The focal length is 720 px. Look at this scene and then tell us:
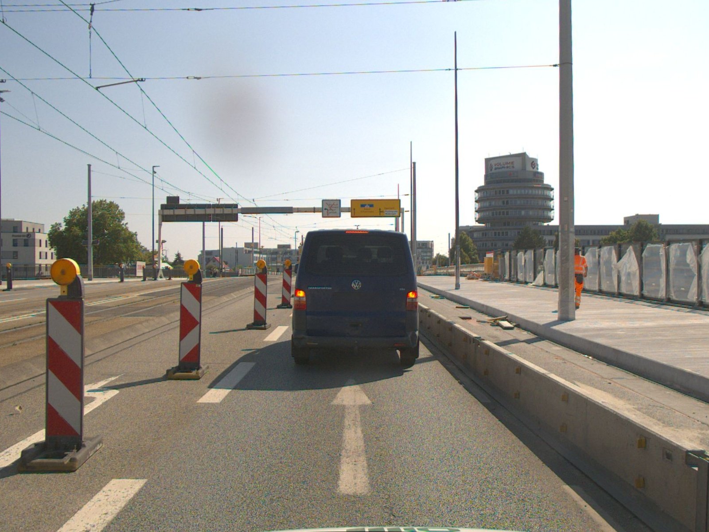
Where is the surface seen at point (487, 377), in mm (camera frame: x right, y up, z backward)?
(1695, -1358, -9091)

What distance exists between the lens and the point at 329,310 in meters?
9.99

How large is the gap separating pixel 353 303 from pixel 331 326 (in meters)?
0.45

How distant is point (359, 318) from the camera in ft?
32.5

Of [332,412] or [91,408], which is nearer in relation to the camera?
[91,408]

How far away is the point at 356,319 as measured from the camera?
990 centimetres

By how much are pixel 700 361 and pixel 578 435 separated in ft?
17.4

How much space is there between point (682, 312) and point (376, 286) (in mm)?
11208

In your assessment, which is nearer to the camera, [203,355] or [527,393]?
[527,393]

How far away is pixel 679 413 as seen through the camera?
24.6 feet

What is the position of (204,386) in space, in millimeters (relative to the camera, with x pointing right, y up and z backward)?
(-1859, -1417, -8871)

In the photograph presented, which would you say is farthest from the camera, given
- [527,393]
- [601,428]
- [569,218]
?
[569,218]

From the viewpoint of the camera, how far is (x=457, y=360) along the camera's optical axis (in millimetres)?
11192

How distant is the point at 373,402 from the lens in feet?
25.7

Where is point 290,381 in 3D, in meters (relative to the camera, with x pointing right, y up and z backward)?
(-0.83, -1.40, -9.19)

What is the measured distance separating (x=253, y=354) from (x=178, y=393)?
3597 millimetres

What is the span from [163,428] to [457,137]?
99.7 ft

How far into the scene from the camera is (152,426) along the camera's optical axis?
662 cm

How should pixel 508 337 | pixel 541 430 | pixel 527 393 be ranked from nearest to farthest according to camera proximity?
pixel 541 430 → pixel 527 393 → pixel 508 337

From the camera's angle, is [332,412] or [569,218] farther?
[569,218]

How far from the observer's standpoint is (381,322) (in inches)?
392

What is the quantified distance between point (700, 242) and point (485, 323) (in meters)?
6.40

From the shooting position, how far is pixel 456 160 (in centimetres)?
3504
